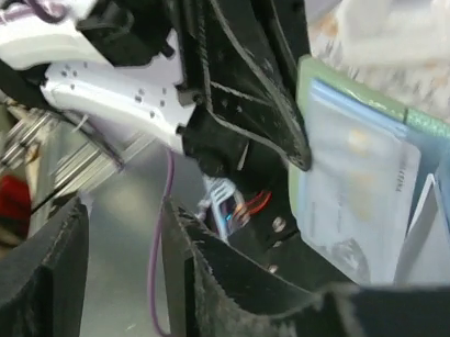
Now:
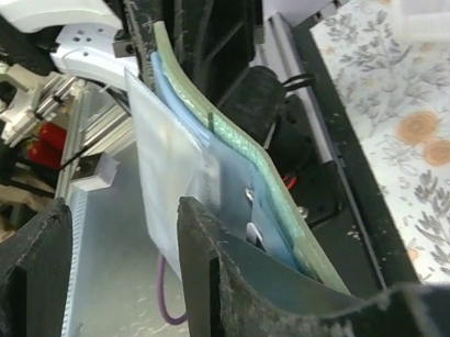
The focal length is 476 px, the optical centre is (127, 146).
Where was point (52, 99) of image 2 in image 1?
[18, 145]
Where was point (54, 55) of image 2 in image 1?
[43, 88]
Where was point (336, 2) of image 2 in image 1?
hidden
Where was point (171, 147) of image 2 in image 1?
moved
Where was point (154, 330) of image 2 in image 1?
out of view
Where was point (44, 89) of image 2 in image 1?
[9, 136]
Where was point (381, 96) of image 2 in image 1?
hidden
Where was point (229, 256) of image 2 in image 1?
on the gripper
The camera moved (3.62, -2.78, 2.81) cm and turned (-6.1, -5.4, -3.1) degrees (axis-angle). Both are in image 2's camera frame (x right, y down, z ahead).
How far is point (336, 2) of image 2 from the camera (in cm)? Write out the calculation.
Same point in image 1: hidden, so can't triangulate
Depth ~ 70.7 cm
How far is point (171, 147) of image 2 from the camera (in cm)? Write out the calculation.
Same point in image 1: it moved, so can't triangulate
Depth ~ 15.7 cm
